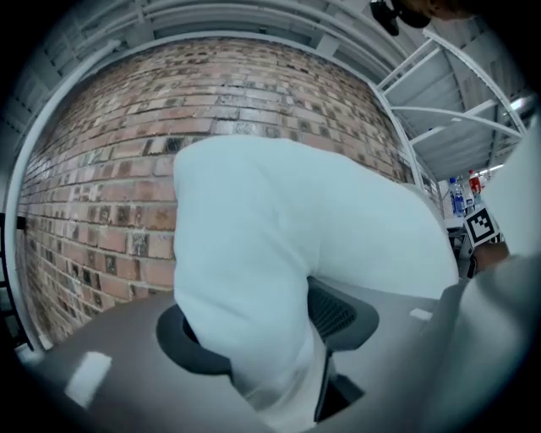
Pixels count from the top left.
pixel 178,148 depth estimate (mm)	245
depth reading for pixel 351,158 (mm)	366
pixel 246,106 distance from pixel 178,148 (mm)	229
distance from camera to pixel 169,201 (mm)	226
pixel 351,158 to pixel 311,99 dist (mm)	284
dist pixel 159,152 to pixel 169,201 (mm)	137
distance camera to pixel 317,132 (mm)	348
range to pixel 311,99 (mm)	381
